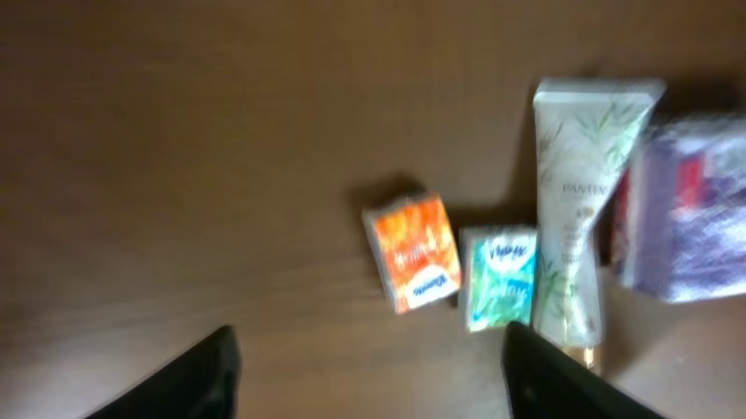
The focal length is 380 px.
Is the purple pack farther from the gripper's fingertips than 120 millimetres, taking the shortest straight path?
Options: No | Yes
Yes
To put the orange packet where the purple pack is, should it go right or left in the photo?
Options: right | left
right
